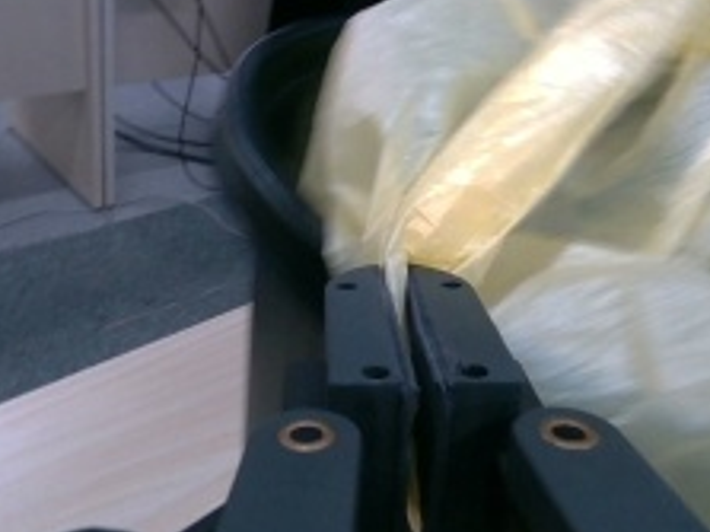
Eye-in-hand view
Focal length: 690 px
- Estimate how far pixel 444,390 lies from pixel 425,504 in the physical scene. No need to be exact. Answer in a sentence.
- My estimate is 15 millimetres.
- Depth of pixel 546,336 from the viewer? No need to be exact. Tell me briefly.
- Close to 123 millimetres.
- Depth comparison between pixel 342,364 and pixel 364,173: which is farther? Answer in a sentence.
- Pixel 364,173 is farther.
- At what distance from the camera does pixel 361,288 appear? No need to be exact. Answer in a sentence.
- I'd estimate 100 millimetres.
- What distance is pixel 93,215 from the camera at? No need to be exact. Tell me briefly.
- 1746 millimetres from the camera.
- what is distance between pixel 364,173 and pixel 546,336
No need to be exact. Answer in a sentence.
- The distance is about 53 millimetres.
